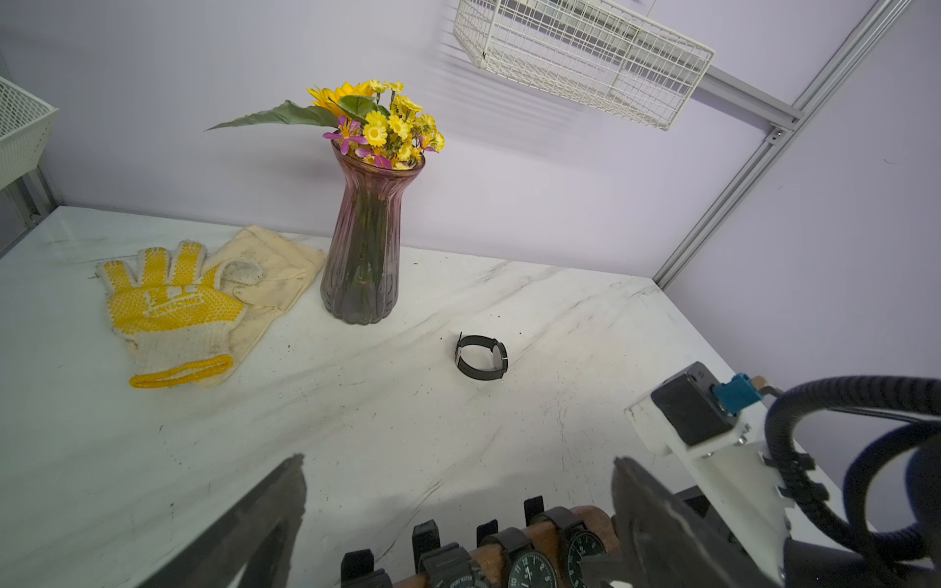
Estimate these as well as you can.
Please estimate how far the watch seen at x=527, y=570 lies ahead of the gripper tips along its pointing axis. Answer: around 6 cm
How far is the knit glove seen at x=171, y=313 beyond where the jaws currently end, along the gripper axis? Answer: around 24 cm
Test item: indicate whether the watch seen at x=527, y=570 is located left or right of the gripper. Answer: right
Where's the knit glove seen at x=171, y=313 relative to the claw, left or right? Answer: left
Please report the distance between the fingertips and the vase seen at x=360, y=270. Answer: around 34 cm
Would you say the end effector should go up or down, in its camera view, to point directly at the watch seen at x=527, y=570? Answer: down
